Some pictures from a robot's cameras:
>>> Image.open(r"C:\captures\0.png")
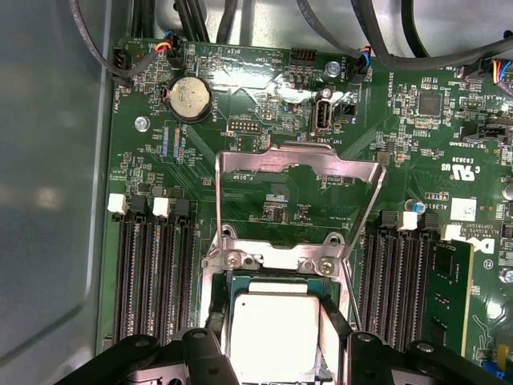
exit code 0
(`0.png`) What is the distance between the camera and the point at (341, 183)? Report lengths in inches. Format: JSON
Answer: {"value_in": 6.4}
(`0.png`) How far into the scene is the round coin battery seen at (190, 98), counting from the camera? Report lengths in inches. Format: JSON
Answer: {"value_in": 6.1}
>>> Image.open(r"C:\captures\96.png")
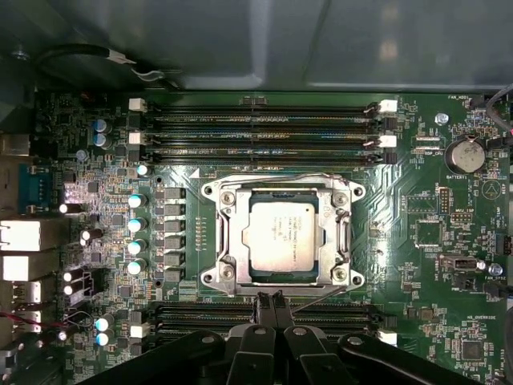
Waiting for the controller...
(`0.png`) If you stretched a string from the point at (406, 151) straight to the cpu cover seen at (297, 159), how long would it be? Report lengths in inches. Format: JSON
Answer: {"value_in": 3.3}
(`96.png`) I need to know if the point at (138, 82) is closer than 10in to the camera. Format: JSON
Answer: {"value": true}
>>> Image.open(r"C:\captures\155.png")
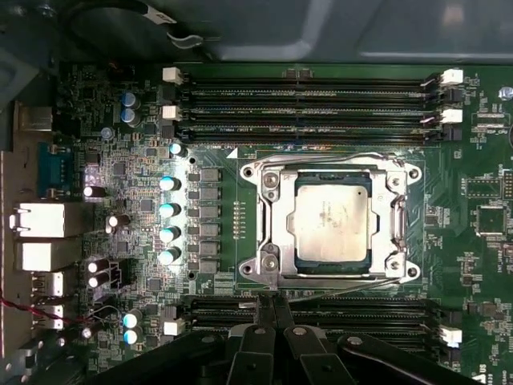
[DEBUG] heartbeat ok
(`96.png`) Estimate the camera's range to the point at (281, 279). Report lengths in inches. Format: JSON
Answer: {"value_in": 7.9}
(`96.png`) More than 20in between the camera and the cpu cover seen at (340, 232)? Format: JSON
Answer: {"value": false}
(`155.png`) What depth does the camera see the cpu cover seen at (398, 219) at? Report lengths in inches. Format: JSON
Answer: {"value_in": 6.9}
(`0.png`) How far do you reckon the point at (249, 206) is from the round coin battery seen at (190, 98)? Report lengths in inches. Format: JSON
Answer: {"value_in": 2.4}
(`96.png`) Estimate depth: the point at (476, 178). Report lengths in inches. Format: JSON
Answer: {"value_in": 7.8}
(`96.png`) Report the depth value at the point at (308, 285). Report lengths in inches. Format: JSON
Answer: {"value_in": 7.7}
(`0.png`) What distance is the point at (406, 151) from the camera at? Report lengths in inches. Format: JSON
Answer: {"value_in": 6.4}
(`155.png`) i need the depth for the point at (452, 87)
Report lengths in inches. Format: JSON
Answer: {"value_in": 6.5}
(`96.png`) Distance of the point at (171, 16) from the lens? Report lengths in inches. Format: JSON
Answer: {"value_in": 5.0}
